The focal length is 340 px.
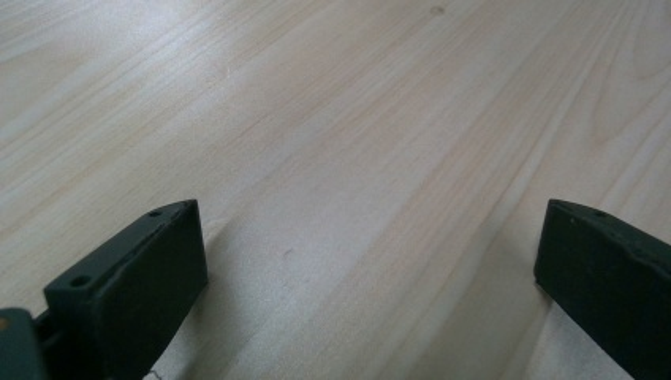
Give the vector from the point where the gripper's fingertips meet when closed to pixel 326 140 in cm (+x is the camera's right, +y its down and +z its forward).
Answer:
(-1.3, -2.5, 0.7)

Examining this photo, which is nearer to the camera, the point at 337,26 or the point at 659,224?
the point at 659,224

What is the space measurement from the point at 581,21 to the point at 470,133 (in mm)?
83

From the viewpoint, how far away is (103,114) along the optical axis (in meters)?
0.126

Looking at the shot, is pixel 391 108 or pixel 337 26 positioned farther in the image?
pixel 337 26

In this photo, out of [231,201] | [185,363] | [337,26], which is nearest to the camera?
[185,363]

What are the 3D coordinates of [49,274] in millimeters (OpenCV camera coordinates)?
(-85, 25, 101)

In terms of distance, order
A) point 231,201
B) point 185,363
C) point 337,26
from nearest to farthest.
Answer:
point 185,363, point 231,201, point 337,26

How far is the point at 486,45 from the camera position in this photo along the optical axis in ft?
0.464

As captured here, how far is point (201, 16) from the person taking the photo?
0.489 ft

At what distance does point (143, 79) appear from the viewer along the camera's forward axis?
134 mm

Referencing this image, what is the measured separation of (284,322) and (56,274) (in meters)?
0.069

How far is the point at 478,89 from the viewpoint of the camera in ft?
0.428

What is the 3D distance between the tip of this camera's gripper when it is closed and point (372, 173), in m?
0.013

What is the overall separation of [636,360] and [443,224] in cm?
5.2

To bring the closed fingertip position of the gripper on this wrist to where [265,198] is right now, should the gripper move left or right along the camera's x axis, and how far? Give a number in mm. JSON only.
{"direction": "left", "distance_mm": 32}

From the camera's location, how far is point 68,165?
4.60 inches

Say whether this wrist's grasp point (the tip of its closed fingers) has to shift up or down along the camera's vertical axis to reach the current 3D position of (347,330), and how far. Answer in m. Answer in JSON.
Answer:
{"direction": "down", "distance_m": 0.030}

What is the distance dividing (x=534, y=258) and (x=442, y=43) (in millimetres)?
92

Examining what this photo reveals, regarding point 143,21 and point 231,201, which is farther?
point 143,21

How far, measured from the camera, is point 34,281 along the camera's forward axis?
10.0 centimetres

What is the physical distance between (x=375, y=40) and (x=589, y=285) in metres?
0.115

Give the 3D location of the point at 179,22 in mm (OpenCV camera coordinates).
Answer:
(-67, -72, 147)

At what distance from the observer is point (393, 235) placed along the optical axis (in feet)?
0.341

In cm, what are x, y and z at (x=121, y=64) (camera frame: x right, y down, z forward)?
(-8.6, -5.1, 13.7)

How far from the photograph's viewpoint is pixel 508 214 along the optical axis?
10.6 centimetres
